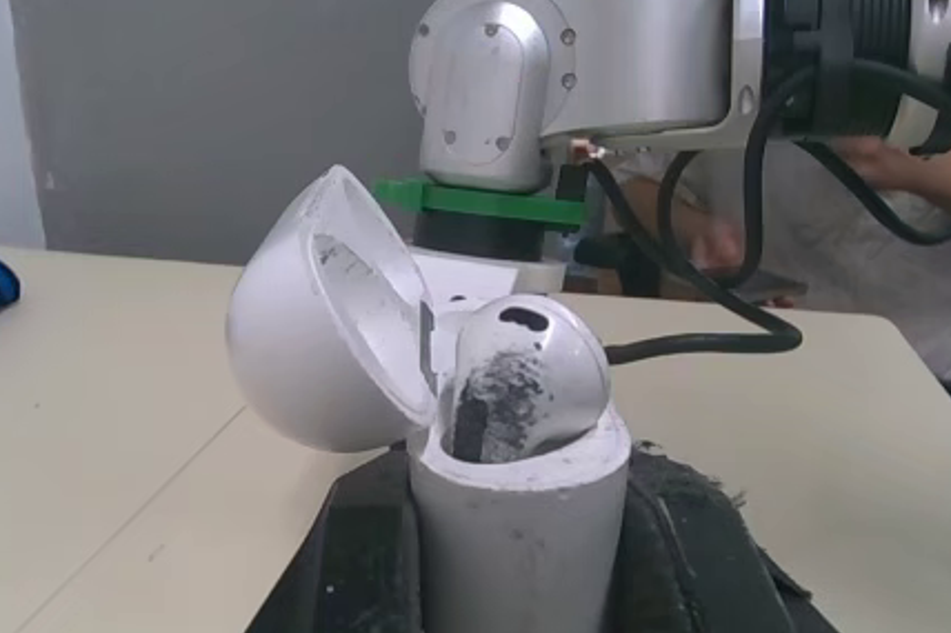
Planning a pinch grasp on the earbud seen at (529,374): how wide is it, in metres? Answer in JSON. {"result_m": 0.014}
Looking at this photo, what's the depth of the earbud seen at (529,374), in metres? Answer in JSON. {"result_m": 0.075}
